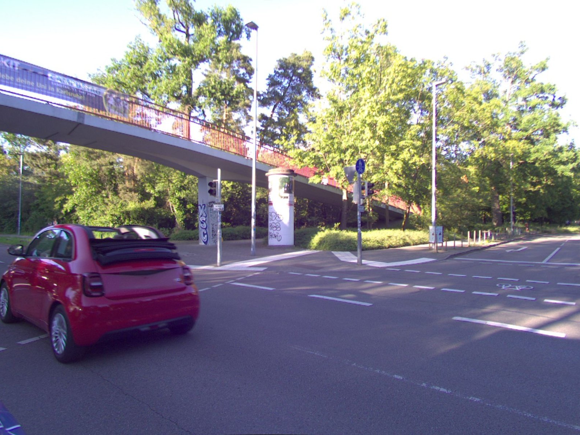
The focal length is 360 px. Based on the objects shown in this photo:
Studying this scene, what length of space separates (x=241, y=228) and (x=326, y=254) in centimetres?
1177

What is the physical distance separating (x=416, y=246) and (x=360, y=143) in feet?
22.9

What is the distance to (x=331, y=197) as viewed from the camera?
29.7m

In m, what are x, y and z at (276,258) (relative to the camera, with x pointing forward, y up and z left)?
(15.38, -1.69, 0.59)

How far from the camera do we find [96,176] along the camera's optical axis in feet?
92.6

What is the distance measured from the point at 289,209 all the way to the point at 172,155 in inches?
258

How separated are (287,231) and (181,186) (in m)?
14.1

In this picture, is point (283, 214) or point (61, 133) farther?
point (283, 214)

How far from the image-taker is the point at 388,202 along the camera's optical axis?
1291 inches

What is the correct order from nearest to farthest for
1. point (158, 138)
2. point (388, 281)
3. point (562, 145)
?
point (388, 281) < point (158, 138) < point (562, 145)

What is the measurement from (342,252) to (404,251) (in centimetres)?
330

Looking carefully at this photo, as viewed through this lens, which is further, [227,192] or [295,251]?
[227,192]

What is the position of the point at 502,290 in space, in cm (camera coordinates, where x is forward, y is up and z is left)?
(886, -167, -501)

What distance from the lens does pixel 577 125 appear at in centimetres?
4281

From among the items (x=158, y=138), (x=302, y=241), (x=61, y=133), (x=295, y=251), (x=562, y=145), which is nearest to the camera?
(x=61, y=133)

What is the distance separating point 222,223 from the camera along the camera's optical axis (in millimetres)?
30812

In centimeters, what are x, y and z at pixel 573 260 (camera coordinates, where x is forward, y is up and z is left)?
(1510, -166, -1132)

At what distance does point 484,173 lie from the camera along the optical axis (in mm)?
38464

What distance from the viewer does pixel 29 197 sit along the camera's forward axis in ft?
130

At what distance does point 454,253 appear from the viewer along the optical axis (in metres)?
17.4

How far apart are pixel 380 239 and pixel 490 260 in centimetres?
566

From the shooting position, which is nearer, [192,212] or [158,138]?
[158,138]

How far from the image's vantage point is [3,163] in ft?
157
